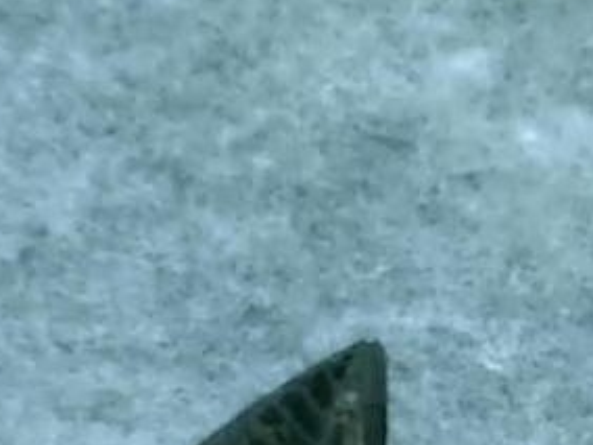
Need depth of the spot at <341, 63> from the camera. Answer in centimeters. Roughly is fine. Reply in plain English.
=> The depth is 15 centimeters.
For this image, determine the depth of the spot at <113, 63>. Answer in centimeters. Roughly is fine. Reply in plain English.
=> Depth: 15 centimeters.
Compute the norm of the vector from the spot at <391, 306> to the spot at <546, 195>. Answer in centimeters. Roughly is fine. Reply in plain English.
=> Around 3 centimeters.
How far back from the lens is the spot at <468, 393> (centimeters)? Roughly is fine. Reply in plain English.
=> About 15 centimeters.
